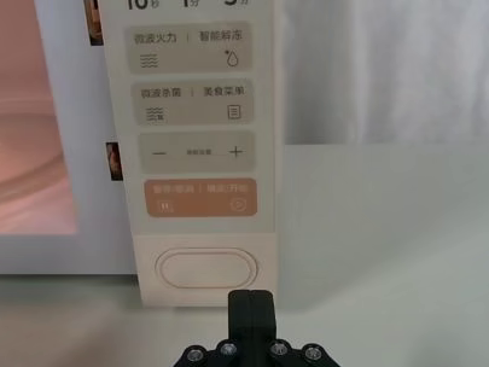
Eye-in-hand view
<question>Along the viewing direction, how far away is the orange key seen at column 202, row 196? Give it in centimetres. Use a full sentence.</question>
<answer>From the viewpoint of this photo, the orange key seen at column 202, row 196 is 25.1 centimetres away.</answer>
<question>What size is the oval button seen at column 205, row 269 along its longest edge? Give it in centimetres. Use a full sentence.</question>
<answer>The estimated length of the oval button seen at column 205, row 269 is 5.7 centimetres.</answer>
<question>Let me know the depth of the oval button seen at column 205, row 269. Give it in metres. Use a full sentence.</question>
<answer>Relative to the camera, the oval button seen at column 205, row 269 sits at a depth of 0.270 metres.</answer>
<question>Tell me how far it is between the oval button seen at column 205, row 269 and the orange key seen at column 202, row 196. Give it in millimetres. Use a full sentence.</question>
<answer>The oval button seen at column 205, row 269 and the orange key seen at column 202, row 196 are 49 millimetres apart.</answer>
